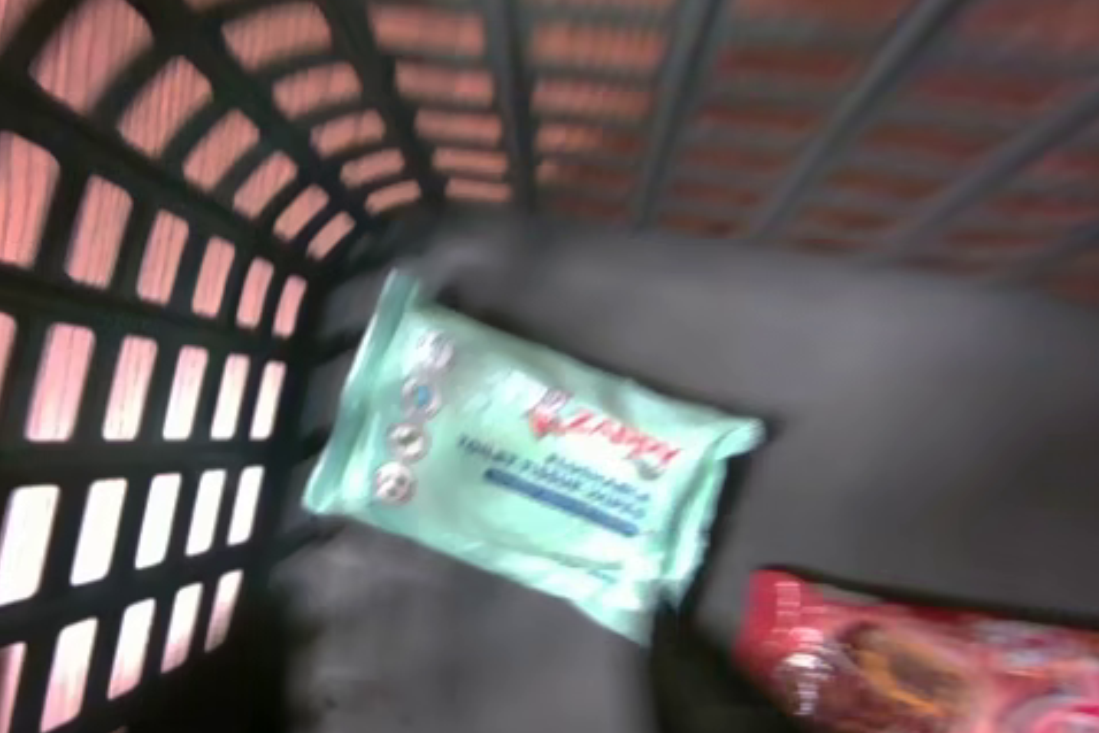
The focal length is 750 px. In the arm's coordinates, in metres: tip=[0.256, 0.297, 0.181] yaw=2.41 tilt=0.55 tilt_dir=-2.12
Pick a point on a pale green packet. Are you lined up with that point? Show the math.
Pale green packet: pixel (504, 453)
Spot straight below the gripper: (509, 504)
Gap right in the image ≈ -0.001 m
Gap up in the image ≈ 0.016 m
Image right, in the arm's axes = (cos(yaw), sin(yaw)) = (cos(2.41), sin(2.41)) = (-0.744, 0.668)
Image up, in the arm's axes = (-sin(yaw), cos(yaw)) = (-0.668, -0.744)
Move = gap right × image right + gap up × image up = -0.001 × (-0.744, 0.668) + 0.016 × (-0.668, -0.744) = (-0.010, -0.013) m
New position = tip + move = (0.256, 0.297) + (-0.010, -0.013) = (0.246, 0.284) m
Distance to move = √((-0.010)² + (-0.013)²) = 0.016 m
Lined up (within 0.02 m)? 0.016 < 0.02, so yes
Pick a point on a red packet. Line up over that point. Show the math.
Red packet: pixel (957, 683)
Spot straight below the gripper: (509, 504)
Gap right in the image ≈ 0.133 m
Gap up in the image ≈ -0.050 m
Image right, in the arm's axes = (cos(yaw), sin(yaw)) = (cos(2.41), sin(2.41)) = (-0.744, 0.668)
Image up, in the arm's axes = (-sin(yaw), cos(yaw)) = (-0.668, -0.744)
Move = gap right × image right + gap up × image up = 0.133 × (-0.744, 0.668) + (-0.050) × (-0.668, -0.744) = (-0.066, 0.126) m
New position = tip + move = (0.256, 0.297) + (-0.066, 0.126) = (0.190, 0.423) m
Distance to move = √((-0.066)² + 0.126²) = 0.142 m
Lined up to begin with (within 0.02 m)? 0.142 ≥ 0.02, so no
